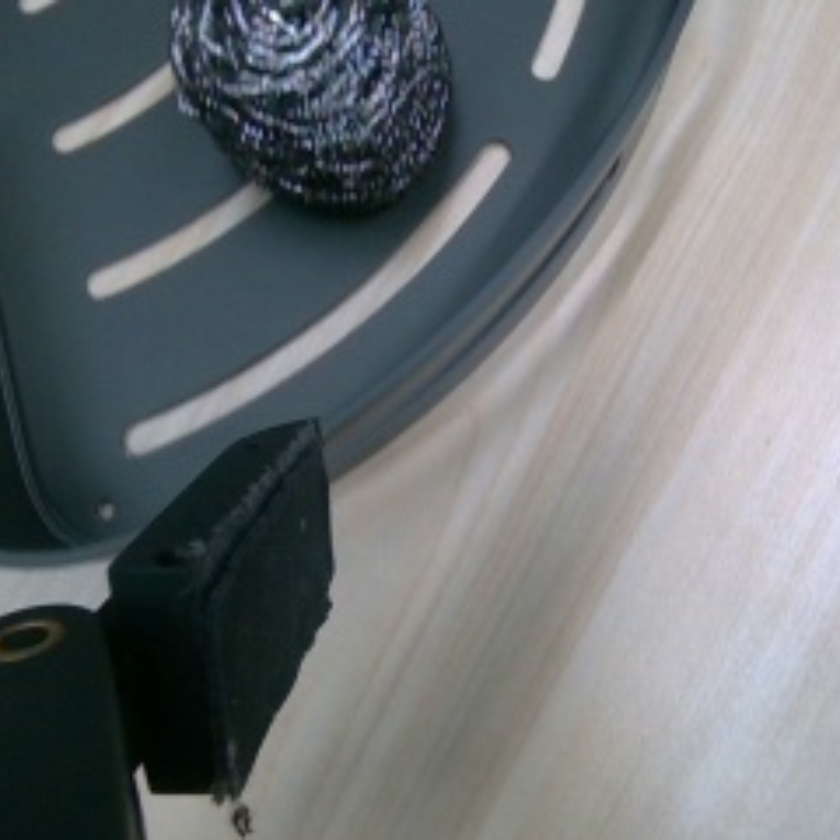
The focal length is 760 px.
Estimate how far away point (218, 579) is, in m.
0.069
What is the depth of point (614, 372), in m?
0.186
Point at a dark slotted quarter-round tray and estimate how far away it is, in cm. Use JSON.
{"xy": [124, 313], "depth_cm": 18.5}
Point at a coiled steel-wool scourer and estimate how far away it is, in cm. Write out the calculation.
Pixel: (316, 85)
Opposite edges: (180, 106), (446, 106)
Apparent size = 446 − 180 = 266 px
Physical size ≈ 5.7 cm
Distance from the camera = focal length × physical size ÷ apparent size = 760 × 5.7 ÷ 266 = 16.3 cm
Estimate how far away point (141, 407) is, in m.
0.181
